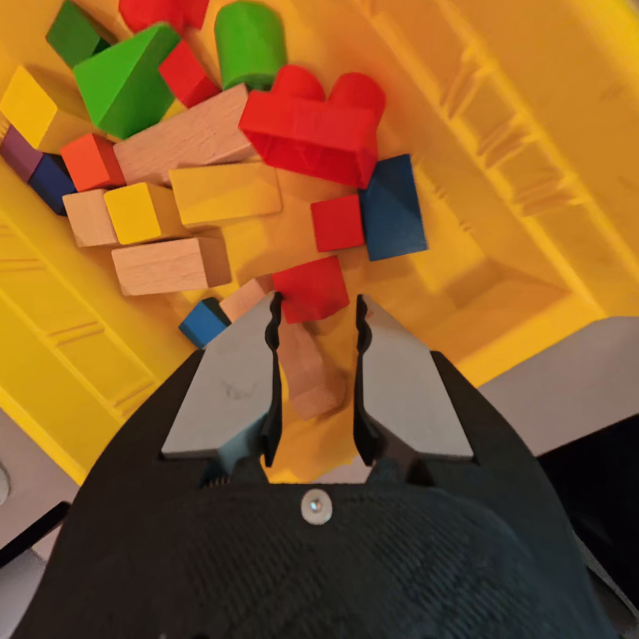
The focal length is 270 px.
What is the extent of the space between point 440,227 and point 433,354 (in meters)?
0.097

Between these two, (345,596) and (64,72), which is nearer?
(345,596)

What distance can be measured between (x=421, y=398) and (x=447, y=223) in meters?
0.119

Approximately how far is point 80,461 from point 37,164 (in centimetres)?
17.5

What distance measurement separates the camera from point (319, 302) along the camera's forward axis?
0.136 metres

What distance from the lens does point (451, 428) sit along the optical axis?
0.223 feet

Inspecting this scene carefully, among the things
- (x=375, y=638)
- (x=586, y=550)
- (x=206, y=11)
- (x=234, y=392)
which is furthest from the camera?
(x=586, y=550)

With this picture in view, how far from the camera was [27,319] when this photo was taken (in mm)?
130

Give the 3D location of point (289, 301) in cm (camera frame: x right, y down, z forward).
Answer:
(-1.6, -1.0, 14.0)

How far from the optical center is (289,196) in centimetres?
16.6

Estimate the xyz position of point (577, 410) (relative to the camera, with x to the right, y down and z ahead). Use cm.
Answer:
(16.2, 5.7, 16.8)

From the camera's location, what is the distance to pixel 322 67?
0.145 m

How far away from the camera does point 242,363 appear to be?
0.088m

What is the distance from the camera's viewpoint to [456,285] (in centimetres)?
16.2

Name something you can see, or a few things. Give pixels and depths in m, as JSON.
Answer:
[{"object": "small red cube", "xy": [309, 289], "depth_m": 0.136}, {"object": "green wedge", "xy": [124, 79], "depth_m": 0.137}, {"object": "plain wooden block", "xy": [308, 373], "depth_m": 0.163}, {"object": "yellow box", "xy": [484, 145], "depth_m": 0.095}, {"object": "dark blue block", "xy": [392, 211], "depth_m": 0.139}, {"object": "big red studded brick", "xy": [314, 131], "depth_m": 0.118}]

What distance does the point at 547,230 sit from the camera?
0.099m

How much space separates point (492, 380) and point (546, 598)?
154mm

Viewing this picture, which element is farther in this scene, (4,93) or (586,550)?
(586,550)
